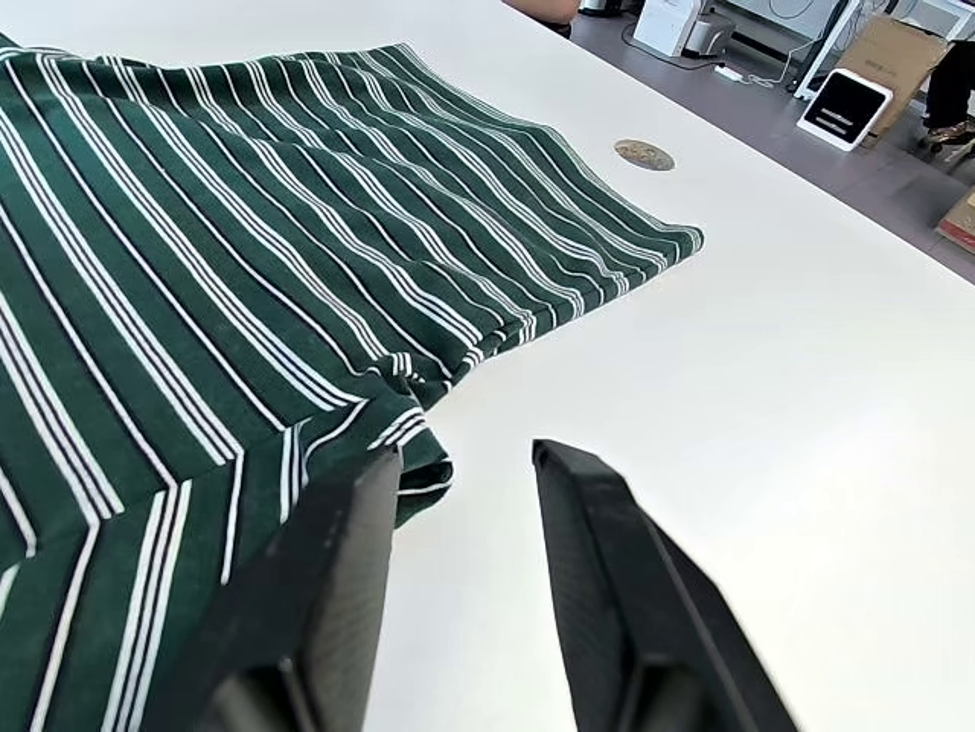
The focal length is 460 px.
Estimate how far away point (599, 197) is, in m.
0.322
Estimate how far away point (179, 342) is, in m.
0.181
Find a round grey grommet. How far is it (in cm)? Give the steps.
Position in the image: (643, 156)
Endpoints: (614, 146), (673, 163)
Span in pixels = √((673 − 614)² + (163 − 146)²) = 61 px
Physical span ≈ 4.9 cm
Depth = focal length × physical span ÷ span in pixels = 460 × 4.9 ÷ 61 = 37.0 cm
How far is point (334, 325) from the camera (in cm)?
20.0
